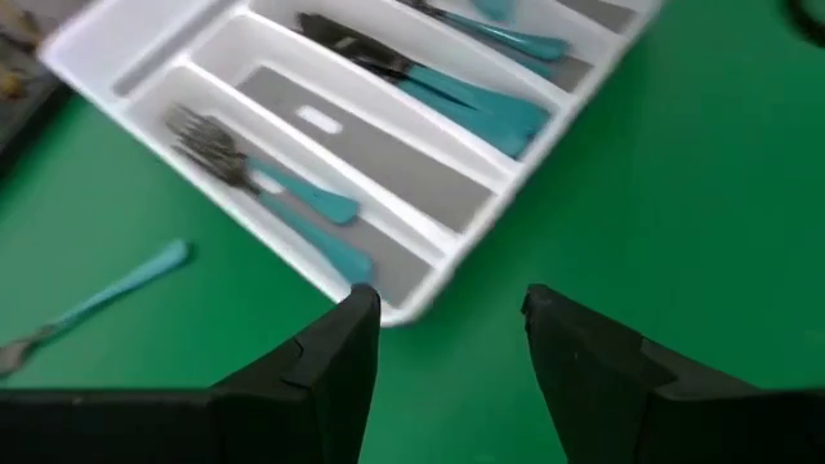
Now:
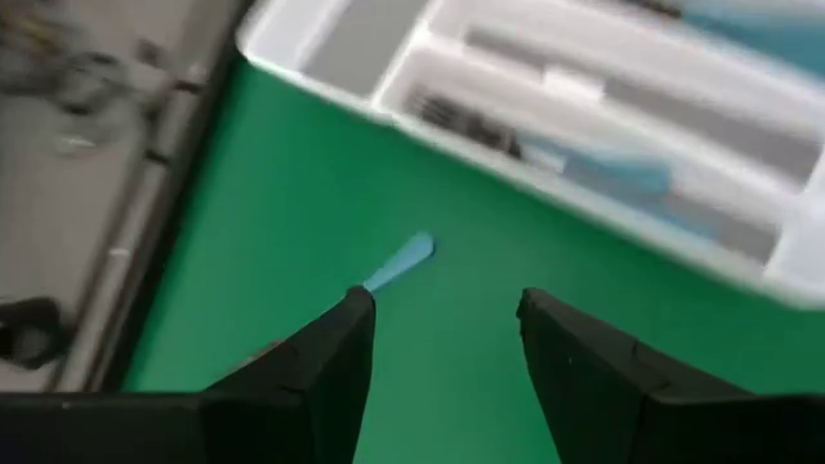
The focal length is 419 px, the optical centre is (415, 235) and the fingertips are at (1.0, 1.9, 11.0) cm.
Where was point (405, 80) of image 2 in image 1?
[165, 99]
